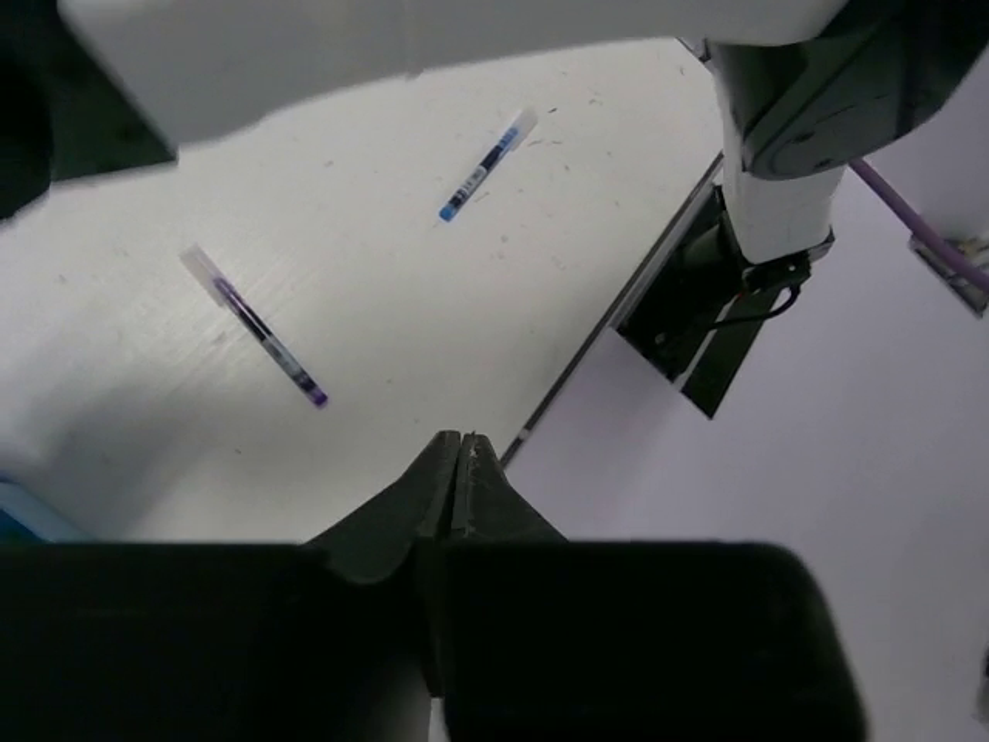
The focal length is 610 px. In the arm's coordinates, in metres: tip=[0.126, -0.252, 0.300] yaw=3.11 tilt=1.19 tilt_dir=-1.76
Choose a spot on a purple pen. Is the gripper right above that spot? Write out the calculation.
Purple pen: at (207, 274)
Going straight down, the gripper lands at: (323, 510)
Error right in the image ≈ -0.091 m
Error up in the image ≈ 0.158 m
Image right, in the arm's axes = (cos(yaw), sin(yaw)) = (cos(3.11), sin(3.11)) = (-1.000, 0.032)
Image up, in the arm's axes = (-sin(yaw), cos(yaw)) = (-0.032, -1.000)
Move = error right * image right + error up * image up = -0.091 * (-1.000, 0.032) + 0.158 * (-0.032, -1.000) = (0.086, -0.161) m
New position = tip + move = (0.126, -0.252) + (0.086, -0.161) = (0.212, -0.413) m
Distance to move = sqrt(0.086^2 + (-0.161)^2) = 0.183 m
Lined up (within 0.02 m)? 0.183 >= 0.02, so no
